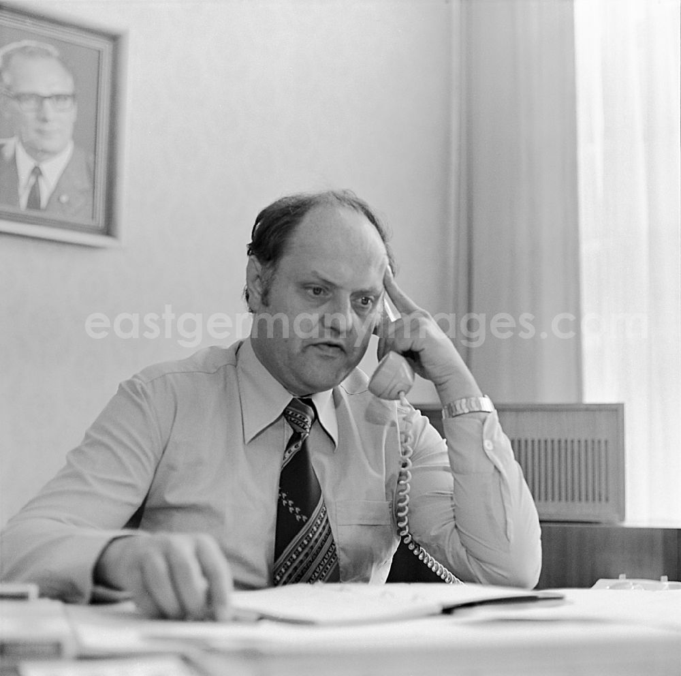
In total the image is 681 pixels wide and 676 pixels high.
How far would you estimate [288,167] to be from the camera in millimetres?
2639

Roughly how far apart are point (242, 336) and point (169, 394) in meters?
1.02

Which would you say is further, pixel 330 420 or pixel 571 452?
pixel 571 452

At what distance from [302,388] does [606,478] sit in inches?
37.7

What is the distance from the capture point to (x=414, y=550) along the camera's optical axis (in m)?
1.63

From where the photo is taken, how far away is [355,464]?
1.58m

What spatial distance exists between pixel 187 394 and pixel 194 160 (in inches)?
43.4

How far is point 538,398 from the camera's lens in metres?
2.71

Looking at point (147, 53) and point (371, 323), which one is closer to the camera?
point (371, 323)

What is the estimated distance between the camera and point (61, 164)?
87.6 inches

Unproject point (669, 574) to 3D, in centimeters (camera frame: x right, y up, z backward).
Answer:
(74, -53, -200)

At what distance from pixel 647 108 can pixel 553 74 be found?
0.36 m

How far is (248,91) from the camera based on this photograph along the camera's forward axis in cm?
258

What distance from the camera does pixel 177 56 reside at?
2.44 meters

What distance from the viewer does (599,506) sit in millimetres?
2174

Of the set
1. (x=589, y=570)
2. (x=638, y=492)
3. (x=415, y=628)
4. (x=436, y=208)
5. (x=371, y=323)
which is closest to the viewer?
(x=415, y=628)

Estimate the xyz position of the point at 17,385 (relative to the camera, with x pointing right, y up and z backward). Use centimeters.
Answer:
(-77, -11, -212)

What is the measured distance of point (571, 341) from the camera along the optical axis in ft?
8.65

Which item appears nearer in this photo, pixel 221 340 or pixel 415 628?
pixel 415 628

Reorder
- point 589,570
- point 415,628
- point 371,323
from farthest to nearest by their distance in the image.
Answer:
point 589,570, point 371,323, point 415,628

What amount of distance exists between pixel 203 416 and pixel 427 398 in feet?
5.01

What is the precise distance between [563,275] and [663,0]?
2.65 ft

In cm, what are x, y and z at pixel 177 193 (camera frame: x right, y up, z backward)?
(-44, 39, -241)
